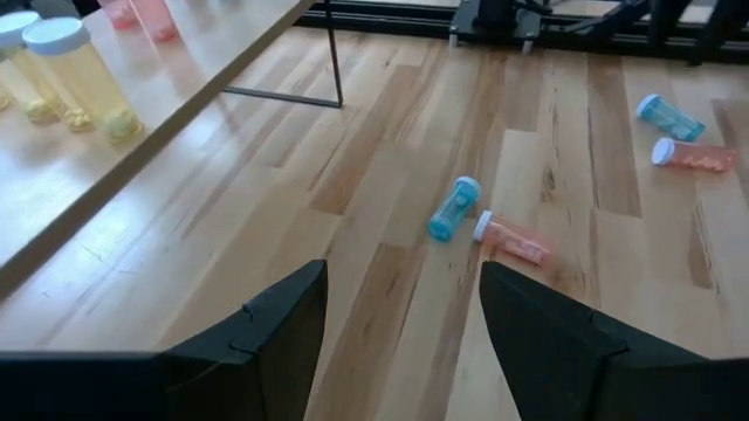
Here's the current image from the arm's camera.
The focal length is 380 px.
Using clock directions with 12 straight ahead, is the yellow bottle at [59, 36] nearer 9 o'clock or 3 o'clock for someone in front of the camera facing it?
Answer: 3 o'clock
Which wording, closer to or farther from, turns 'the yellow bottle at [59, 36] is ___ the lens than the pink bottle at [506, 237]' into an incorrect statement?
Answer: farther from
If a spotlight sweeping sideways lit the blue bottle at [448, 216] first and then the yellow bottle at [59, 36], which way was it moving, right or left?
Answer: left
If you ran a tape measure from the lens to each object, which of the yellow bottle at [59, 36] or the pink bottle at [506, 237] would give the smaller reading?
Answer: the yellow bottle
